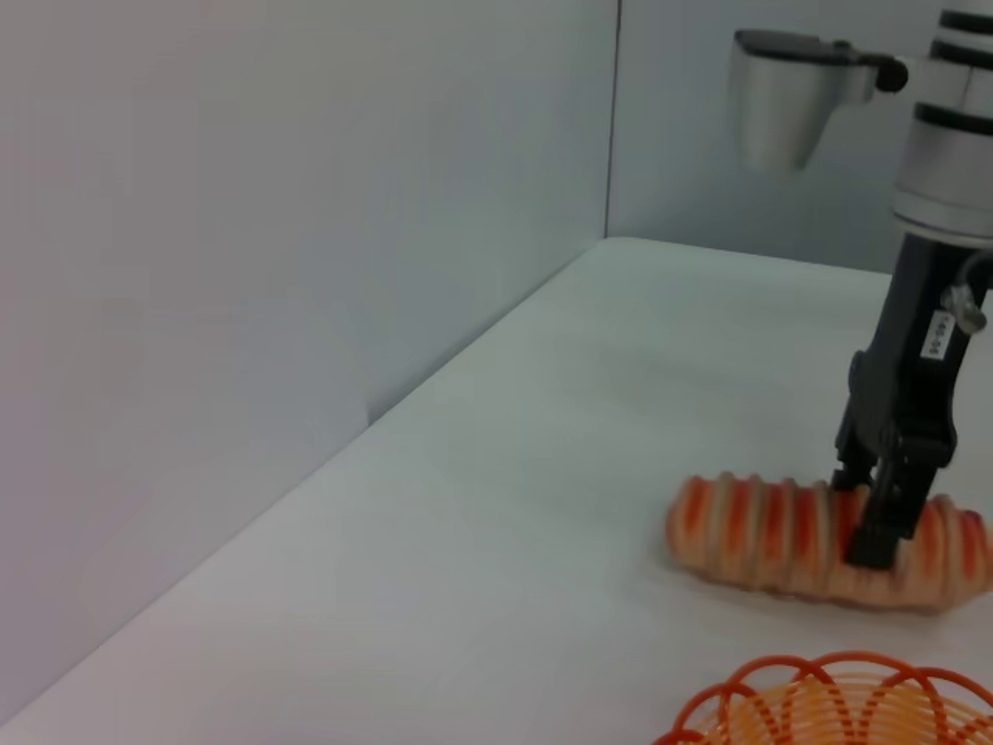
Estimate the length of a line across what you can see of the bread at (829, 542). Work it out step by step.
True size ~ 4.8 cm
Endpoints: (824, 599), (835, 492)
Size in pixels = sqrt((835 - 824)**2 + (599 - 492)**2) = 108 px
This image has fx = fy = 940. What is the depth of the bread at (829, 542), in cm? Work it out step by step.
Depth = focal length * true size / size in pixels = 940 * 4.8 / 108 = 41.8 cm
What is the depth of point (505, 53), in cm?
60.3
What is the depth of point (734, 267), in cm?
77.0
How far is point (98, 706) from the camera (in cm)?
39.1
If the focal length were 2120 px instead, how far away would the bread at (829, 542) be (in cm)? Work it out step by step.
Depth = focal length * true size / size in pixels = 2120 * 4.8 / 108 = 94.2 cm
